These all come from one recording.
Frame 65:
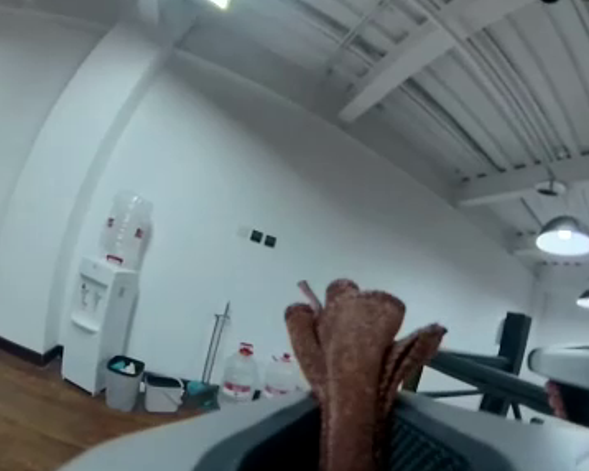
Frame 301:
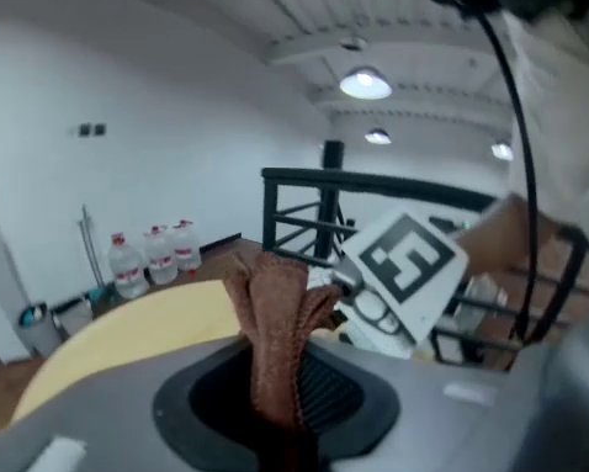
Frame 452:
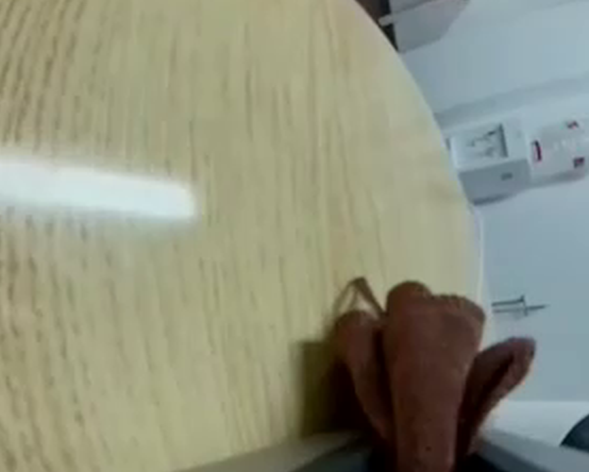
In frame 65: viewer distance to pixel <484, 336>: 2.57 metres
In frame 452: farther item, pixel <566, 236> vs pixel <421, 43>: Pixel <421, 43>
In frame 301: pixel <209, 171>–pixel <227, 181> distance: 0.27 metres
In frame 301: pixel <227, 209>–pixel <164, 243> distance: 0.85 metres
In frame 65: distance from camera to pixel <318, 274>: 2.00 metres
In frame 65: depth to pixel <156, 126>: 1.69 metres
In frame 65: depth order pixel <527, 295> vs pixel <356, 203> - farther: Pixel <527, 295>
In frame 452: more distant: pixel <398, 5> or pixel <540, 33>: Pixel <398, 5>
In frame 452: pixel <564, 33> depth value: 1.13 metres
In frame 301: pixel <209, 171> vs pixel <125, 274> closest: Pixel <125, 274>
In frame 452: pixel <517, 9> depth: 1.50 metres
